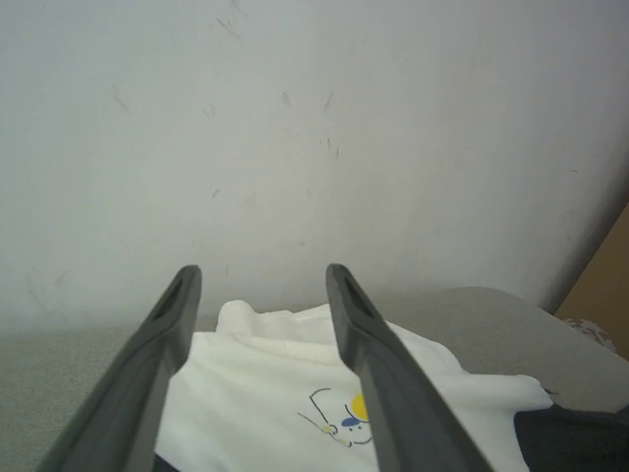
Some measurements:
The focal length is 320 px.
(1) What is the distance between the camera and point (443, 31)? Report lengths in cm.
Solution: Depth: 48.4 centimetres.
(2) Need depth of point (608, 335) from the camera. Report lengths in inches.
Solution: Point (608, 335) sits about 35.3 inches away.
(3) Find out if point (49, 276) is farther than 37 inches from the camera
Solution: no
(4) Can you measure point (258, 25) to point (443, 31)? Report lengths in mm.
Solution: About 286 millimetres, straight-line.
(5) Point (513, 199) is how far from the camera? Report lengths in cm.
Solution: 73.6 centimetres, roughly.
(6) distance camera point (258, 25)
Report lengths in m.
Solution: Its depth is about 0.367 metres.
